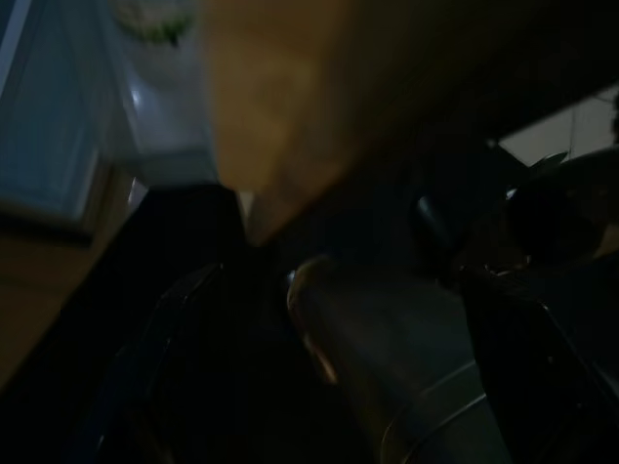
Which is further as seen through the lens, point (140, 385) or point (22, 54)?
point (22, 54)

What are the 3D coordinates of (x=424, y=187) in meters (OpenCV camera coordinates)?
(0.222, -0.087, 0.747)

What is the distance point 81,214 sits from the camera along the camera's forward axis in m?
0.54

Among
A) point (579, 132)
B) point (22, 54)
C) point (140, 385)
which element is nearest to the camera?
point (140, 385)

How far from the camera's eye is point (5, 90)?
0.34 m

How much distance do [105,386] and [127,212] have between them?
1.996 feet

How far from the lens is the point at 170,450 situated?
0.215ft

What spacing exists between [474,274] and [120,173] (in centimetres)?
62.7

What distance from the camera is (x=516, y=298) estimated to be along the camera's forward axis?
0.268 feet

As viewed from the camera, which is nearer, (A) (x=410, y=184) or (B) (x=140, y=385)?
(B) (x=140, y=385)

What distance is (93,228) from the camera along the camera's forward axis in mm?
586

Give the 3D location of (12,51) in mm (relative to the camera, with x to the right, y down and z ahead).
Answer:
(-265, -161, 343)

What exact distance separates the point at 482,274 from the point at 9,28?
1.447 ft

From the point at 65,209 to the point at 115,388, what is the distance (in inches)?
20.92

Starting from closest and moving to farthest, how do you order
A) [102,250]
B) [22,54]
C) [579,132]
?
[22,54], [102,250], [579,132]

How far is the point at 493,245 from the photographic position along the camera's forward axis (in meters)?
0.43

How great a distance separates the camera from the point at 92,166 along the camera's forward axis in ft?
1.80

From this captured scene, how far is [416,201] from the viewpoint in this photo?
0.74 metres

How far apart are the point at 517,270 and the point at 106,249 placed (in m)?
0.56

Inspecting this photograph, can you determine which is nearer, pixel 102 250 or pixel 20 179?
pixel 20 179

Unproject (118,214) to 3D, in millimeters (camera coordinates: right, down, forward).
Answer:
(-300, -28, 609)

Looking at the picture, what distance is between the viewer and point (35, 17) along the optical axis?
0.36 meters
